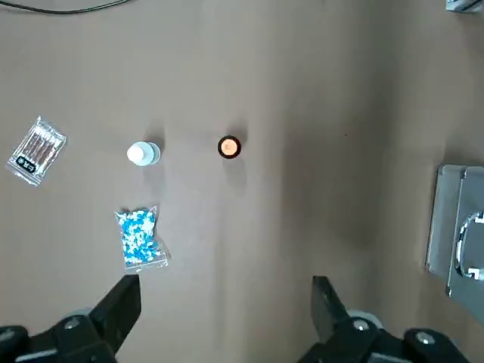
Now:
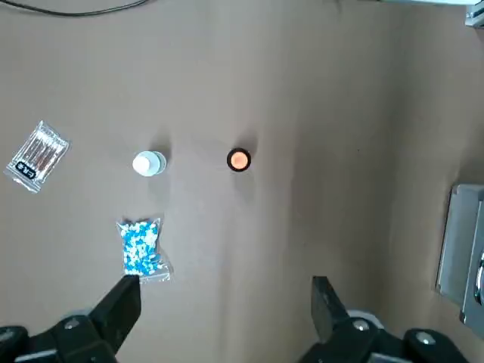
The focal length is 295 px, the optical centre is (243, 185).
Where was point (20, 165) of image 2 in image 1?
[21, 160]
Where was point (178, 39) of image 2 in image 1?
[168, 33]
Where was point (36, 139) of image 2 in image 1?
[35, 134]
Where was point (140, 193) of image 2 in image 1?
[136, 183]
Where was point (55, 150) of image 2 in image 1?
[53, 144]
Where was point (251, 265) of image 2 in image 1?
[245, 249]
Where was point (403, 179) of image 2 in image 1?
[390, 162]
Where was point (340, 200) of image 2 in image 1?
[330, 184]
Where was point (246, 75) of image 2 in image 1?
[234, 66]
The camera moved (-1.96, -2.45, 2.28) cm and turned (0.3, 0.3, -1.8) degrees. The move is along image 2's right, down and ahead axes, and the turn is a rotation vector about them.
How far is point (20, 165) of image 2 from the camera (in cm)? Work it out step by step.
Same point in image 1: (21, 160)
Lens distortion: small
Without the rotation = (21, 160) rotated by (-0.3, -0.3, 1.8) degrees = (20, 154)
Shift in y = 154 - 165 = -11 px
Pixels from centre = 154 - 185 = -31 px
Depth = (focal length · move down - pixels from centre · move ahead) / shift = (295 · (-2.45) - (-31) · 2.28) / (-11) = (-722.75 - (-70.68)) / (-11) = -652.07 / (-11) = 59.3 cm
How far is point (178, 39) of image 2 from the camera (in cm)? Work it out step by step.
Same point in image 1: (168, 33)
Lens distortion: small
Without the rotation = (168, 33) rotated by (-0.3, -0.3, 1.8) degrees = (171, 32)
Shift in x = 171 - 178 = -7 px, too small to triangulate
Depth ≈ 57.4 cm
